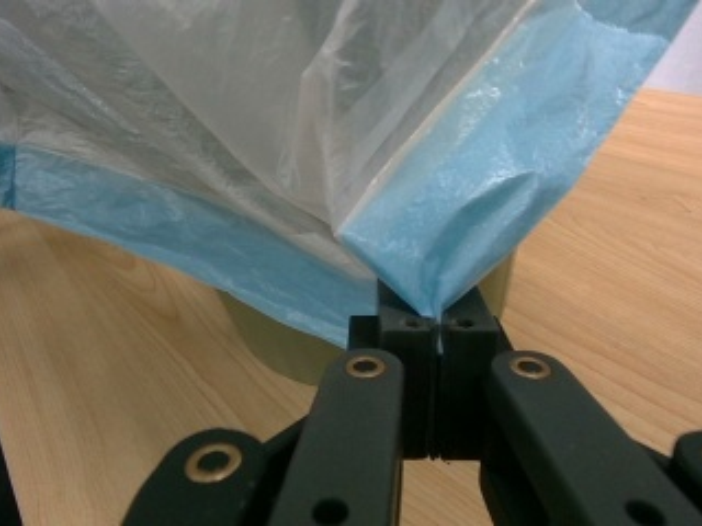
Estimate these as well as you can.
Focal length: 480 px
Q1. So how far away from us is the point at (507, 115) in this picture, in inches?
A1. Approx. 3.5 inches

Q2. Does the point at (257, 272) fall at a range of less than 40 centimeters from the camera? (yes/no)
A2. Yes

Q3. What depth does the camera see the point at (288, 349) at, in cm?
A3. Approx. 24.1 centimeters

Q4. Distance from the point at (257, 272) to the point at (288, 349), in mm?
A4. Approx. 92 millimeters

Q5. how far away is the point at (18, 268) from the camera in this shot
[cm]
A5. Approx. 36.9 centimeters

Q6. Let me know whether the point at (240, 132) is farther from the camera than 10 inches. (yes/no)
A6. No

